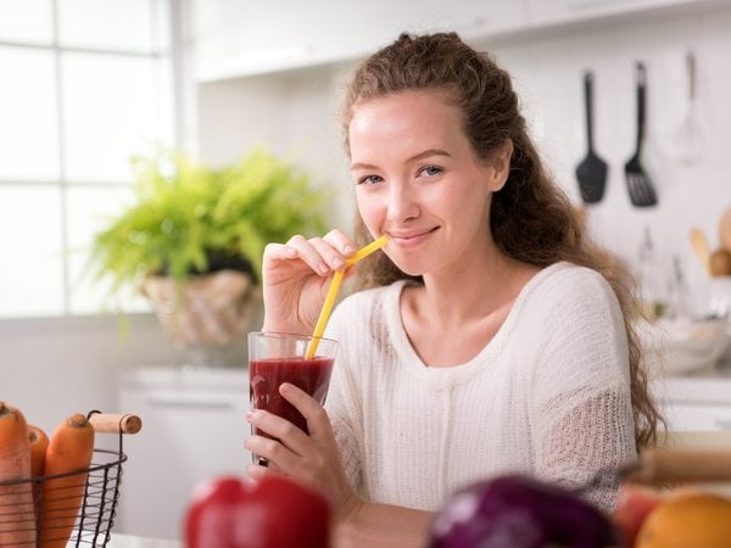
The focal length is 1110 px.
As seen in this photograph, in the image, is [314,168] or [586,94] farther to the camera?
[314,168]

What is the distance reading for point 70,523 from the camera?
115cm

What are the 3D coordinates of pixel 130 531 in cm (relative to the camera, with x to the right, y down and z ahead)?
(-82, 90, 386)

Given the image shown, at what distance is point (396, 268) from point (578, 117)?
5.75ft

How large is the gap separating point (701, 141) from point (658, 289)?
462mm

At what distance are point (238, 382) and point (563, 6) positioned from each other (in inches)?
60.3

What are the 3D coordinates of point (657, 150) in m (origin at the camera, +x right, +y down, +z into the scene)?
(0.89, -0.38, 3.43)

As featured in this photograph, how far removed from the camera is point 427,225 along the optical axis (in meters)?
1.69

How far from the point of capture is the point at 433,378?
6.00ft

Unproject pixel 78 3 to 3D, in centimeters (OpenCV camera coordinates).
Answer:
(-106, -100, 405)

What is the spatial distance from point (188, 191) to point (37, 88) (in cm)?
70

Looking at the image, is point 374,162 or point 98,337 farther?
point 98,337

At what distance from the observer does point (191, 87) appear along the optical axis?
4.23 m

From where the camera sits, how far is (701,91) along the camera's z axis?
11.0 ft

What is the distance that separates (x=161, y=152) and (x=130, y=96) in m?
0.45

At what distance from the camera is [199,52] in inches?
165

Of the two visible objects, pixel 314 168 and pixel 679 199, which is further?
pixel 314 168

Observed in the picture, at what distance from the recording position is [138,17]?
4.28 meters

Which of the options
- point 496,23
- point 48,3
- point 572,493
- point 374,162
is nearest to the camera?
point 572,493

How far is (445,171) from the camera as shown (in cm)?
170

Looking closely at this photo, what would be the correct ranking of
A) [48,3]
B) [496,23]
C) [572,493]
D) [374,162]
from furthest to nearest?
[48,3], [496,23], [374,162], [572,493]

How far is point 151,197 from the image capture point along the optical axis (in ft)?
12.7

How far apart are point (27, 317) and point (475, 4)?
1.83 meters
